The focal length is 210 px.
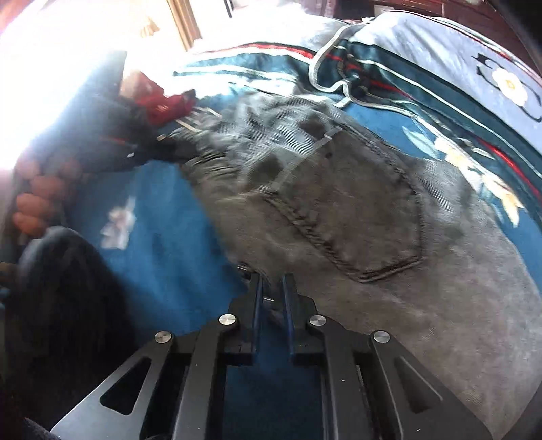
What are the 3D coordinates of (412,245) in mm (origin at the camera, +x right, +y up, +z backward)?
(114, -16, -138)

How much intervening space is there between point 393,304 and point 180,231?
0.678 feet

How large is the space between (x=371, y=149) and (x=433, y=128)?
0.190 metres

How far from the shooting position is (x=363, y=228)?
5.78 inches

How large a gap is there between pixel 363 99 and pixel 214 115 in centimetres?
27.0

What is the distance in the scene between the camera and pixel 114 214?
9.61 inches

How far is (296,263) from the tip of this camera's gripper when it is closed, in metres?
0.024

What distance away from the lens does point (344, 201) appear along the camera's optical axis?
0.495ft

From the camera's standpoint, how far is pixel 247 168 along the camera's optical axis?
0.562 ft

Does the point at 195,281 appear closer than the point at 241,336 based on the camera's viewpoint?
No

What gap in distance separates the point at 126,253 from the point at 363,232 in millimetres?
247

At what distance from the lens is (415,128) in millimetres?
232

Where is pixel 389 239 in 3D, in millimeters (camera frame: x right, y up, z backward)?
(92, -11, -143)

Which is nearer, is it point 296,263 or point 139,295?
point 296,263

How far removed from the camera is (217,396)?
0.145ft

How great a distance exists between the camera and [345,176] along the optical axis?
0.152 metres

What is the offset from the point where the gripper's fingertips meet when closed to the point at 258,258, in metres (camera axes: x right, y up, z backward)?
(-0.009, 0.013, -0.019)

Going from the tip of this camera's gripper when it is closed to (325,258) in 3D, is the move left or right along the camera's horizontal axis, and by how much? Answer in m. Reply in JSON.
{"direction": "right", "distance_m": 0.038}

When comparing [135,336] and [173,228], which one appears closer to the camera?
[135,336]

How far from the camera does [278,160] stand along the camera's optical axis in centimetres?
16.1

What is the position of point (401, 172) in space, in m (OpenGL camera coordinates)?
(0.119, 0.048, -0.156)

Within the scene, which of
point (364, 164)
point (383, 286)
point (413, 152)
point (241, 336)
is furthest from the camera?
point (413, 152)

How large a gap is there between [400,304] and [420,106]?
12.90 inches

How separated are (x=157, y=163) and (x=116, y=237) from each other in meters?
0.132

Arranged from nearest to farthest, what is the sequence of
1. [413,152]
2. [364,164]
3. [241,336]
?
[241,336] → [364,164] → [413,152]

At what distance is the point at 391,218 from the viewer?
14.6 cm

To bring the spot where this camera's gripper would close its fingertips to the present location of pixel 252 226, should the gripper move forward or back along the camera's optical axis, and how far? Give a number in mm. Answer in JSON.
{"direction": "forward", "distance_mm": 26}
